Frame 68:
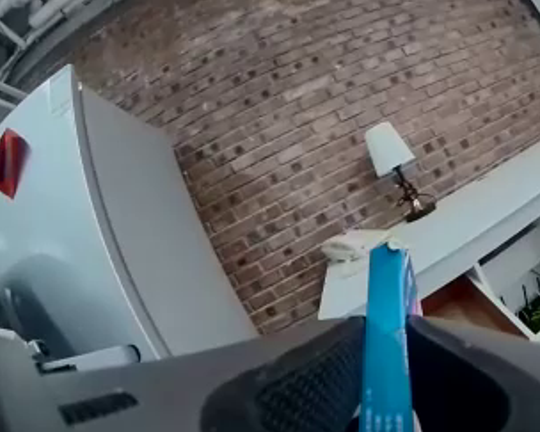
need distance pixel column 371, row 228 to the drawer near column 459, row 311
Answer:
534 millimetres
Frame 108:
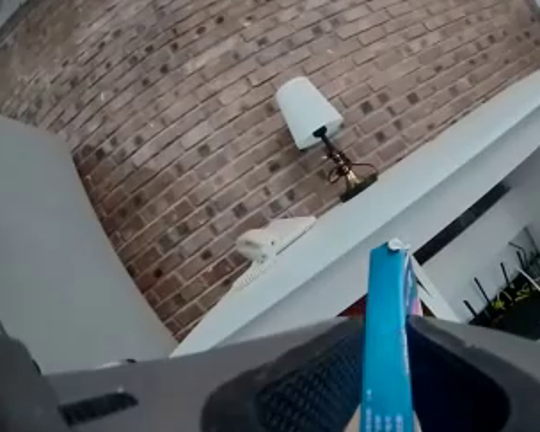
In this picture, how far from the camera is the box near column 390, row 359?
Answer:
93 millimetres
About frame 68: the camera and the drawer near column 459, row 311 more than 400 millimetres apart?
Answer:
yes
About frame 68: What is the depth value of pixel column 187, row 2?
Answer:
1236 millimetres
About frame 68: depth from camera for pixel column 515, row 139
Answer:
856 millimetres
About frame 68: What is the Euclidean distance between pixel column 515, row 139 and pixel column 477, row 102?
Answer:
277 millimetres
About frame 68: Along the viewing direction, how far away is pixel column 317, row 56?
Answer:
1081 millimetres
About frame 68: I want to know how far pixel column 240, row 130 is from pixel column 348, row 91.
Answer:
490 millimetres
